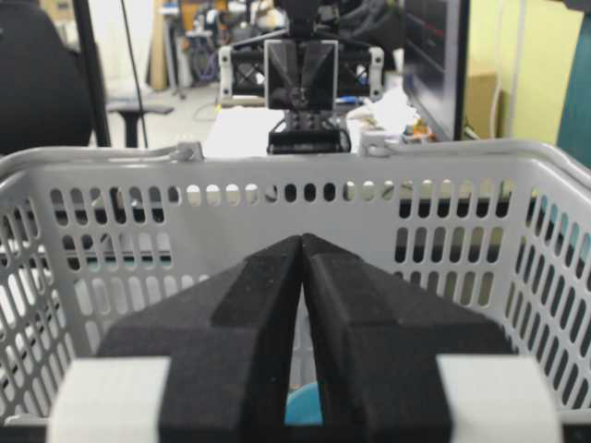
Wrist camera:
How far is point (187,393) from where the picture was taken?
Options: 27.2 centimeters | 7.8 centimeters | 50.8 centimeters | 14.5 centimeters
7.8 centimeters
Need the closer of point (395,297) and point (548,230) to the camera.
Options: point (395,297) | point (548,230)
point (395,297)
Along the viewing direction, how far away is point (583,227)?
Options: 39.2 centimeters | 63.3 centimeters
39.2 centimeters
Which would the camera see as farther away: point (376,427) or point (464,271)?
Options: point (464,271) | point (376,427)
point (464,271)
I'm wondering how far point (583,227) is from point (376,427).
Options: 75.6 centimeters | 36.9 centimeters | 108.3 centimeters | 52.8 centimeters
36.9 centimeters
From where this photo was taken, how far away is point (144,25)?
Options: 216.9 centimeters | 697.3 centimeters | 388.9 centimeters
388.9 centimeters
